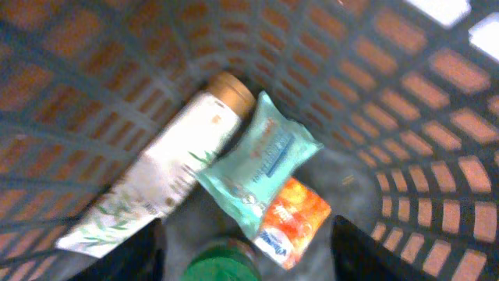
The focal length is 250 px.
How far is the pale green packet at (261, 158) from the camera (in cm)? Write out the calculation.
Real size ≈ 11.2 cm
Opposite edges: (223, 209), (292, 120)
Size in pixels = √((292 - 223)² + (209 - 120)²) = 113 px
Distance from the camera = focal length · real size / size in pixels = 250 · 11.2 / 113 = 24.8 cm
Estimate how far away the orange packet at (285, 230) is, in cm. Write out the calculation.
Real size ≈ 7.4 cm
Opposite edges: (269, 255), (312, 191)
Size in pixels = √((312 - 269)² + (255 - 191)²) = 77 px
Distance from the camera = focal length · real size / size in pixels = 250 · 7.4 / 77 = 24.0 cm
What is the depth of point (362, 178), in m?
0.270
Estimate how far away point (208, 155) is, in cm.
23.6
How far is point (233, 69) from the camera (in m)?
0.252
